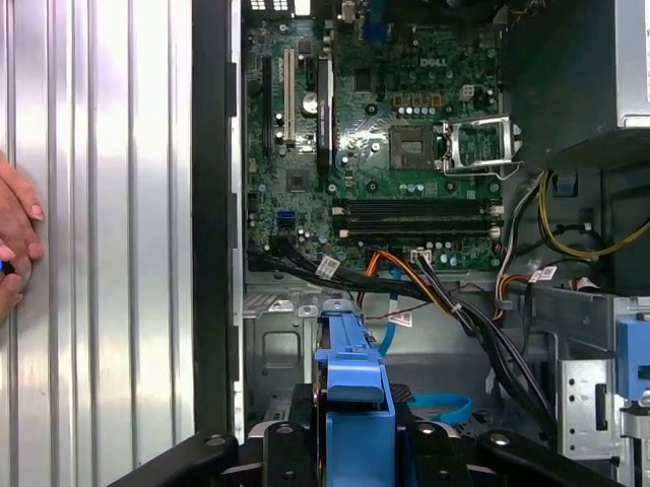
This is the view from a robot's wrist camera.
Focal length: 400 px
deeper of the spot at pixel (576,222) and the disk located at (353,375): the spot at pixel (576,222)
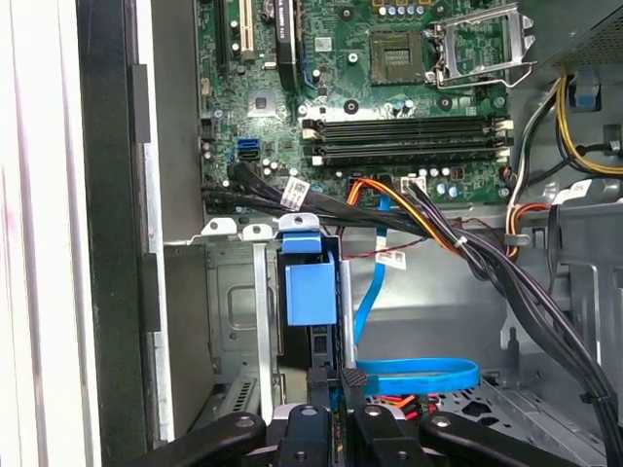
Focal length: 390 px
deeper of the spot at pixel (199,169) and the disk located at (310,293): the spot at pixel (199,169)
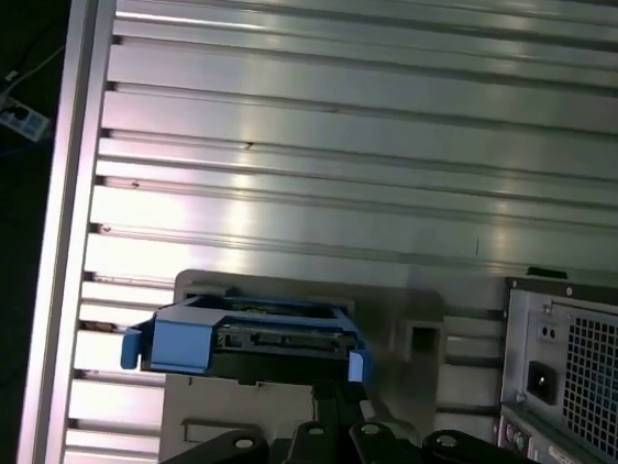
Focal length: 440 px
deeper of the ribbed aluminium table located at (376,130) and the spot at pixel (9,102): the spot at pixel (9,102)
